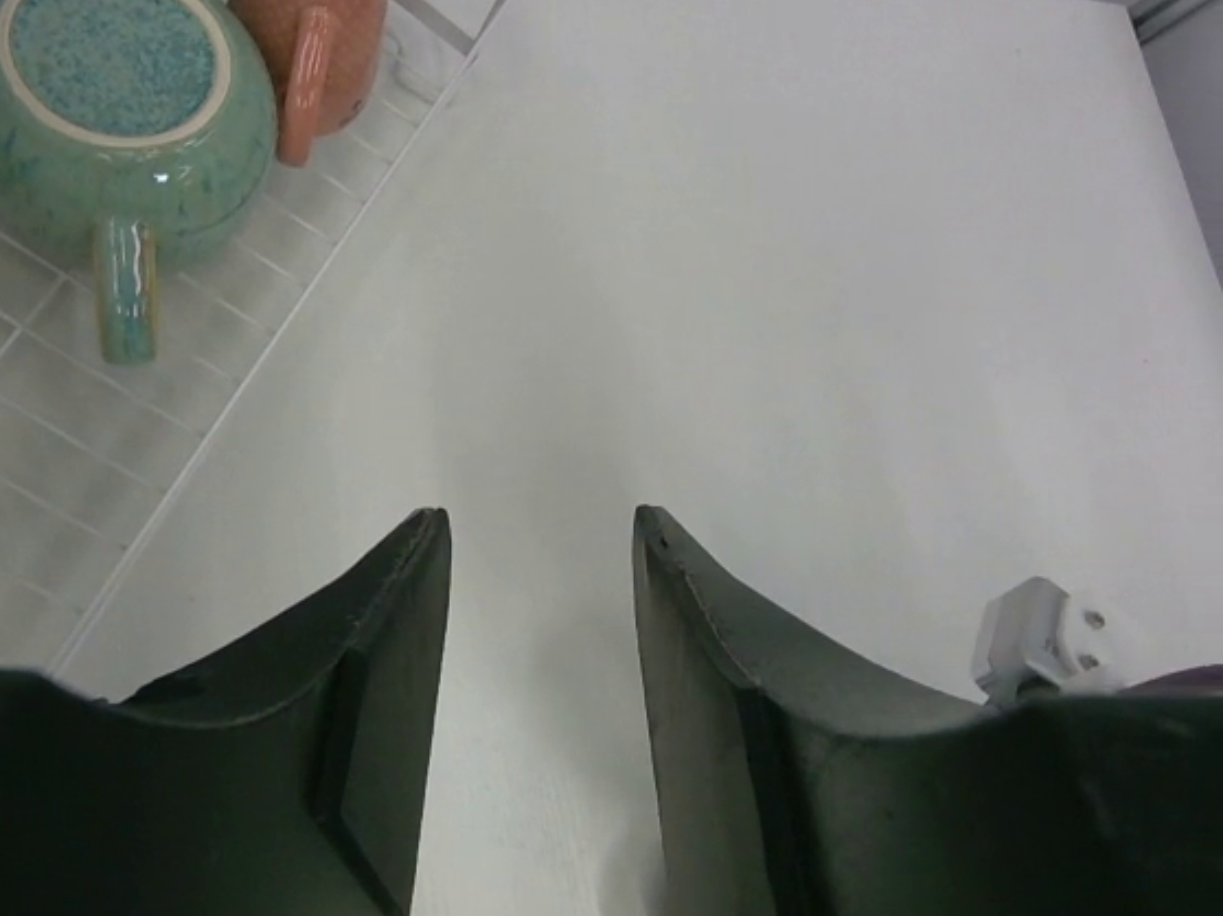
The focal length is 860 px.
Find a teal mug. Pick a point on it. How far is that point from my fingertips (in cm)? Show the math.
Where the fingertips would meet: at (538, 530), depth ≈ 14.9 cm
Teal mug: at (110, 88), depth ≈ 27.8 cm
Forward = object depth - fingertip depth = 27.8 - 14.9 = 12.9 cm
Right of the fingertips ≈ -13.9 cm
Down from the fingertips ≈ -12.8 cm
Straight-line distance = √(forward² + right² + down²) = √(12.9² + (-13.9)² + (-12.8)²) = 22.9 cm
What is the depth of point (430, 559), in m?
0.13
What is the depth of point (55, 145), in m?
0.27
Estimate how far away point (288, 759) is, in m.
0.06
